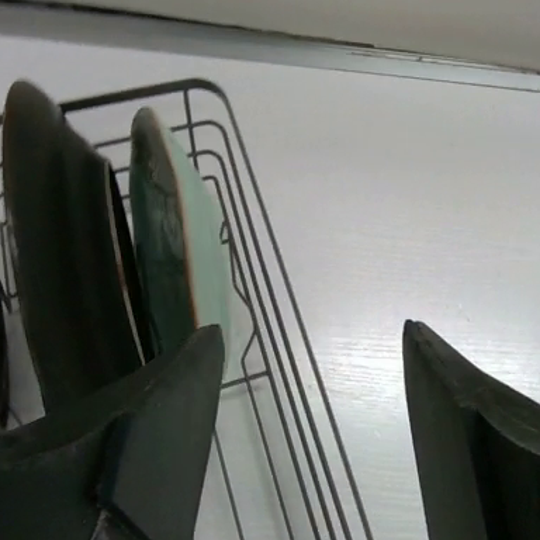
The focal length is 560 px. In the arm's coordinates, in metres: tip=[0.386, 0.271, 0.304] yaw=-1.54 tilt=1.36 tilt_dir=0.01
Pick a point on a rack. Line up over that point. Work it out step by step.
Rack: at (283, 528)
Spot straight below the gripper: (304, 475)
Gap right in the image ≈ -0.014 m
Gap up in the image ≈ -0.034 m
Image right, in the arm's axes = (cos(yaw), sin(yaw)) = (cos(-1.54), sin(-1.54)) = (0.031, -1.000)
Image up, in the arm's axes = (-sin(yaw), cos(yaw)) = (1.000, 0.031)
Move = gap right × image right + gap up × image up = -0.014 × (0.031, -1.000) + (-0.034) × (1.000, 0.031) = (-0.034, 0.013) m
New position = tip + move = (0.386, 0.271) + (-0.034, 0.013) = (0.352, 0.284) m
Length of the move = √((-0.034)² + 0.013²) = 0.036 m
Lined up before the move (within 0.02 m)? 0.036 ≥ 0.02, so no
